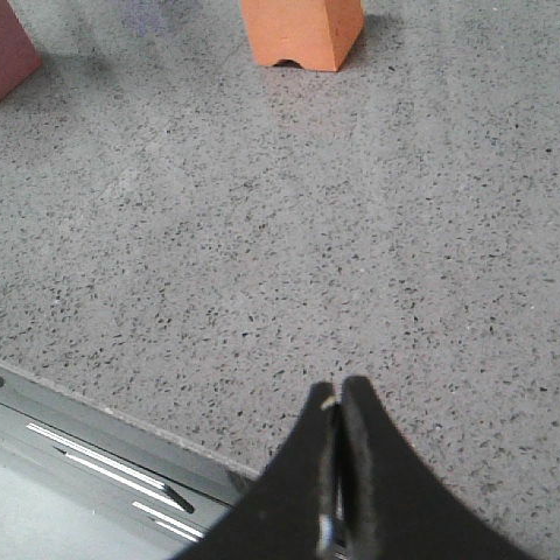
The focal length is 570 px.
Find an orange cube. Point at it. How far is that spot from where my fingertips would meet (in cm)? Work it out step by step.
Where the fingertips would meet: pixel (349, 422), depth ≈ 11.7 cm
Orange cube: pixel (312, 34), depth ≈ 37.4 cm
Forward = object depth − fingertip depth = 37.4 − 11.7 = 25.7 cm
Right of the fingertips ≈ -2.3 cm
Down from the fingertips ≈ -18.4 cm
Total distance = √(forward² + right² + down²) = √(25.7² + (-2.3)² + (-18.4)²) = 31.7 cm
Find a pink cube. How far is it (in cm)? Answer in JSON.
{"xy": [4, 57], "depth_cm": 41.6}
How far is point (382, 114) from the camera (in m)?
0.349
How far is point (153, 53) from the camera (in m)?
0.434
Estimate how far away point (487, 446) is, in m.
0.211
